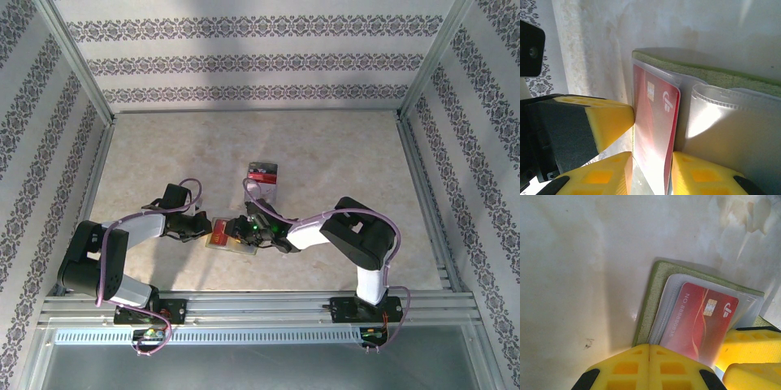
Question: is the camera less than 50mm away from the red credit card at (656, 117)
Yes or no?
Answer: No.

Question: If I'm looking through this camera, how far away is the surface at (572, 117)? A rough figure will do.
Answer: 110mm.

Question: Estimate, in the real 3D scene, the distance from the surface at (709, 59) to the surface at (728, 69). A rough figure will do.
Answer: 10mm.

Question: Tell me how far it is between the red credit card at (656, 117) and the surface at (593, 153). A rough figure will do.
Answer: 54mm.

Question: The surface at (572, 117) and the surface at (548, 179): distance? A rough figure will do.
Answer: 55mm.

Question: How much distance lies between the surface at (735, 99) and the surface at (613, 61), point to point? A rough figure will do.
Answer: 130mm.

